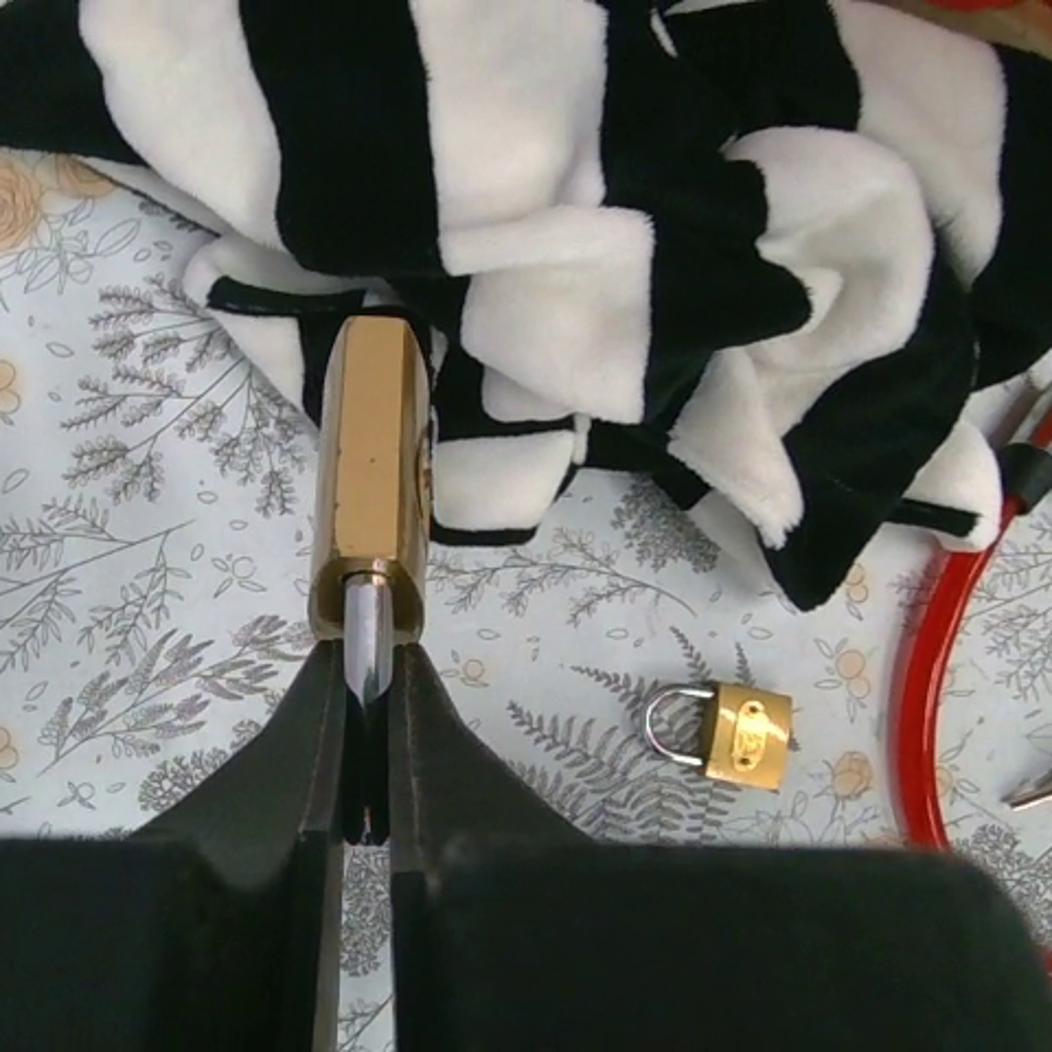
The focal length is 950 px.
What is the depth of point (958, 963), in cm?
3.2
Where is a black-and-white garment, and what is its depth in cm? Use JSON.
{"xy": [713, 209], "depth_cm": 27.9}
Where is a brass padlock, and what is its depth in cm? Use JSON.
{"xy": [746, 728], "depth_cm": 35.8}
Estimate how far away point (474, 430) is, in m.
0.331
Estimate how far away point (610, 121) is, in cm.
26.7
